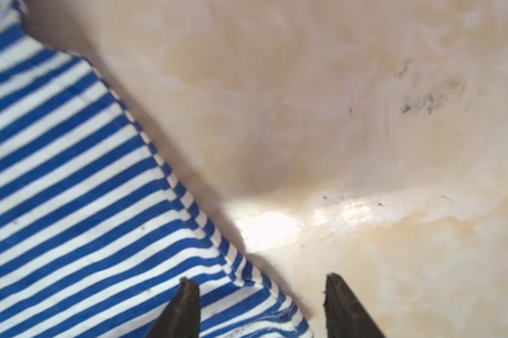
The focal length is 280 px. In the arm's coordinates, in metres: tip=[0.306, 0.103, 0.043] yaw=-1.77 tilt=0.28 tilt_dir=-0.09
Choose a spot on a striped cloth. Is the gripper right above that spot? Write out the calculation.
Striped cloth: pixel (43, 231)
Spot straight below the gripper: (260, 235)
Offset right in the picture ≈ -0.096 m
Offset up in the picture ≈ 0.003 m
Picture right, in the arm's axes = (cos(yaw), sin(yaw)) = (cos(-1.77), sin(-1.77)) = (-0.198, -0.980)
Picture up, in the arm's axes = (-sin(yaw), cos(yaw)) = (0.980, -0.198)
Move = offset right × picture right + offset up × picture up = -0.096 × (-0.198, -0.980) + 0.003 × (0.980, -0.198) = (0.022, 0.093) m
Target = tip + move = (0.306, 0.103) + (0.022, 0.093) = (0.328, 0.196) m
Length of the move = √(0.022² + 0.093²) = 0.096 m
Lined up (within 0.02 m)? 0.096 ≥ 0.02, so no
